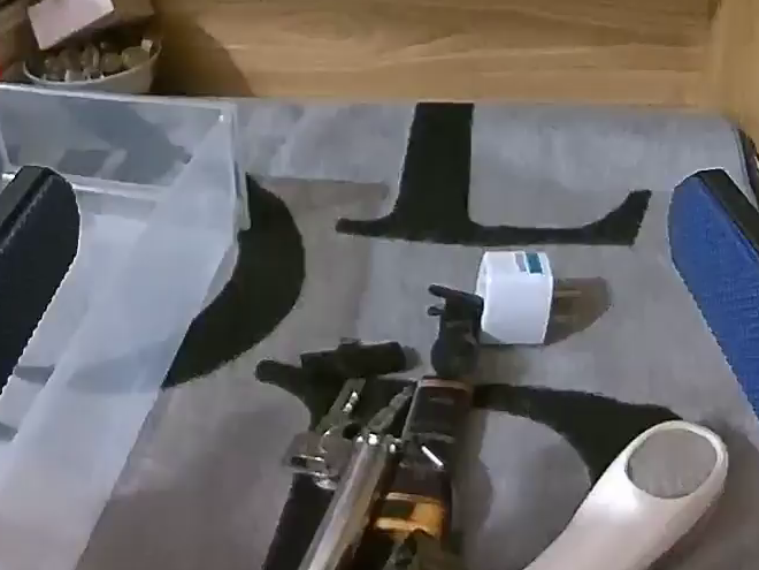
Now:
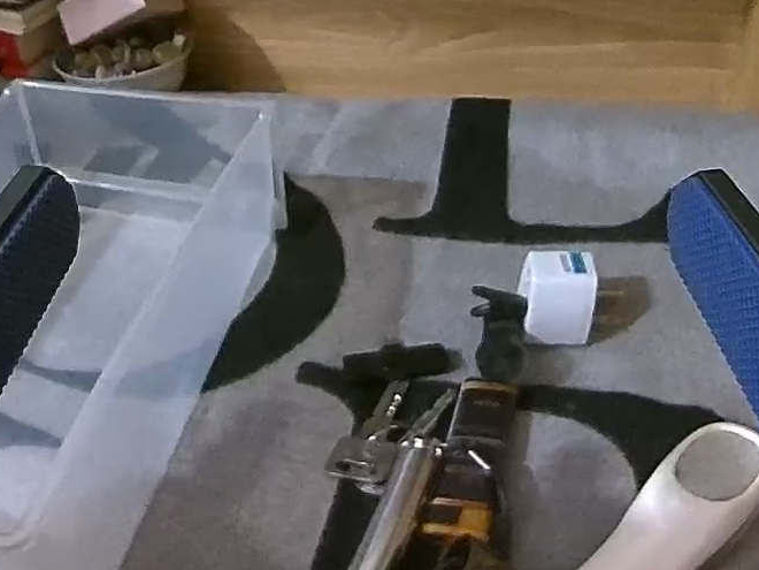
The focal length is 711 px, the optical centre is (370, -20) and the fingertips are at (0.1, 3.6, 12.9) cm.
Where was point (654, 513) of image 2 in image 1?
[607, 510]
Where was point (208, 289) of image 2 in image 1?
[169, 287]
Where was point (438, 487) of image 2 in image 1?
[392, 483]
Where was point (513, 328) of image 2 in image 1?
[468, 327]
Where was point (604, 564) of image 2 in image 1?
[556, 560]
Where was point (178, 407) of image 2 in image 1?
[137, 401]
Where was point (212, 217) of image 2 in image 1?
[174, 216]
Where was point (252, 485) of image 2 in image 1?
[210, 478]
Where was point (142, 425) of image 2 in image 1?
[99, 418]
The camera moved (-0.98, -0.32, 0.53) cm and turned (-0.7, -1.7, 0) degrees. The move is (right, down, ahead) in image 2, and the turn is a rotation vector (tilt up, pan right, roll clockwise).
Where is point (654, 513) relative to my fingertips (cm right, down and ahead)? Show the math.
In image 1: (607, 510)
Lens distortion: too large to triangulate
Depth by eye: about 15.9 cm
Right of the camera: about 8.7 cm
Down from the camera: about 16.3 cm
From the fingertips = (right, down, depth) - fingertips = (8.7, 16.3, 15.9) - (0.1, 3.6, 12.9) = (8.6, 12.7, 3.0) cm
Would closing now pinch that exact spot? no
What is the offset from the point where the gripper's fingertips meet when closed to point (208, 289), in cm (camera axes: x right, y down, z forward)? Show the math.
In image 1: (169, 287)
Lens distortion: too large to triangulate
Depth by eye: about 26.7 cm
Right of the camera: about -6.6 cm
Down from the camera: about 12.7 cm
From the fingertips = (right, down, depth) - fingertips = (-6.6, 12.7, 26.7) - (0.1, 3.6, 12.9) = (-6.7, 9.1, 13.8) cm
Would closing now pinch that exact spot? no
